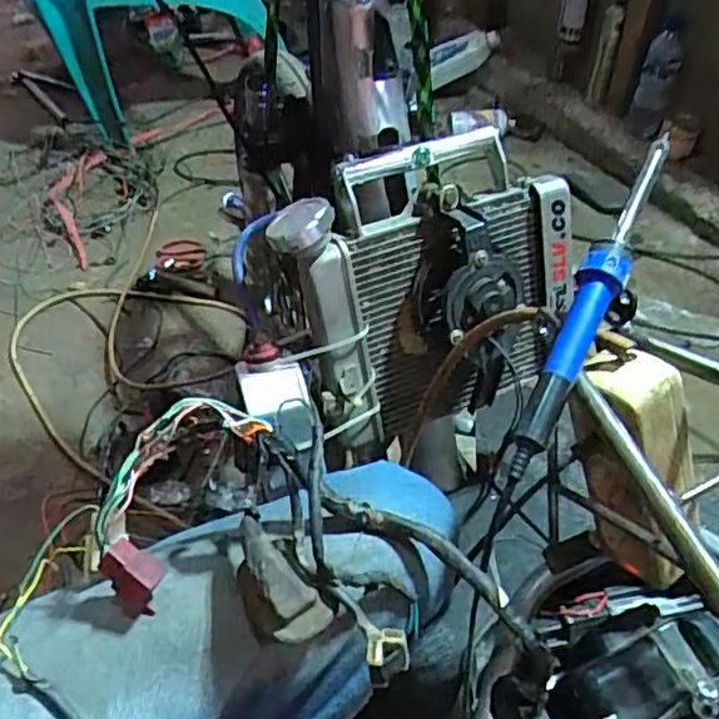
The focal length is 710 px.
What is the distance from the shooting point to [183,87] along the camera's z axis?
6.612ft

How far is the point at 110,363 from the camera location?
47.86 inches

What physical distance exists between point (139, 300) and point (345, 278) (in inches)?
34.88

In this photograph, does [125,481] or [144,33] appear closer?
[125,481]

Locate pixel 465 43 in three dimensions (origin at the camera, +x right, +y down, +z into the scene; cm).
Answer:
(23.9, -71.4, 159.9)

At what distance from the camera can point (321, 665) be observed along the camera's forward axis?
0.378 metres

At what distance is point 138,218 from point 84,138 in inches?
13.60

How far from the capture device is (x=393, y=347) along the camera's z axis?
0.579 meters

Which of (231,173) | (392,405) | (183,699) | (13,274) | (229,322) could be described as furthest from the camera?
(231,173)

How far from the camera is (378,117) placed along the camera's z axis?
22.92 inches

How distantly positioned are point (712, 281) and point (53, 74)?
1.782 m

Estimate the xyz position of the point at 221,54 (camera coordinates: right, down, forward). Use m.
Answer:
(-0.415, -0.914, 2.123)

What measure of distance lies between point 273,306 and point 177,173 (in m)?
0.834

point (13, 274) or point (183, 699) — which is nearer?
point (183, 699)

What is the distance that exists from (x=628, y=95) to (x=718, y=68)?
0.691 feet

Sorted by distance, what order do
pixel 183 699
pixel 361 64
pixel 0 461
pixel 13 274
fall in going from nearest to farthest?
1. pixel 183 699
2. pixel 361 64
3. pixel 0 461
4. pixel 13 274

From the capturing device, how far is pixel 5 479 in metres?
1.048

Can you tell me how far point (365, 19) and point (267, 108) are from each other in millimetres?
150

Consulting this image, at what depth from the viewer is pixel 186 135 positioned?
5.393ft

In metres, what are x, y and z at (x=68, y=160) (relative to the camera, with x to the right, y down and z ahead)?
(-0.701, -0.478, 1.704)

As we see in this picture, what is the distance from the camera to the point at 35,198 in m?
1.564

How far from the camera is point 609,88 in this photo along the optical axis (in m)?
1.390
